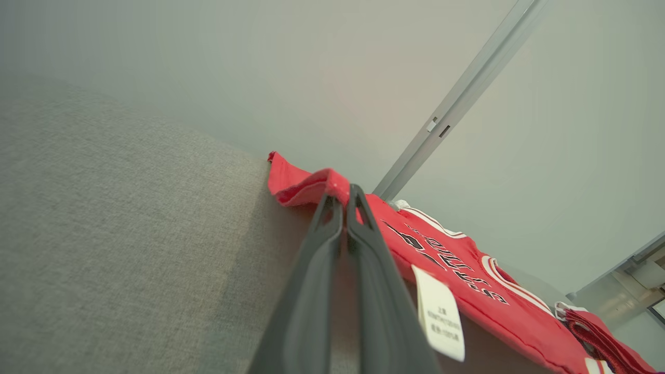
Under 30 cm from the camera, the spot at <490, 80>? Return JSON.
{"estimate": false}
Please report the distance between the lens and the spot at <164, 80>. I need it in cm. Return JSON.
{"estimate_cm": 53.2}
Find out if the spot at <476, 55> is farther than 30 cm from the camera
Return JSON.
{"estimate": true}
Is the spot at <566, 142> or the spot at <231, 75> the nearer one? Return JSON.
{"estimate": "spot at <231, 75>"}
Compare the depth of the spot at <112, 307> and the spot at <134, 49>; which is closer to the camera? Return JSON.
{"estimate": "spot at <112, 307>"}
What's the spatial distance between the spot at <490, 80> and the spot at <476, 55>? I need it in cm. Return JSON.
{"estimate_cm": 7.4}
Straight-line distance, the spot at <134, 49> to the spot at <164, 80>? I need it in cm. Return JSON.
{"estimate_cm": 7.6}
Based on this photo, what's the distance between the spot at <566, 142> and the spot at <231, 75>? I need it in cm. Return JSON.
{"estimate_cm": 86.9}
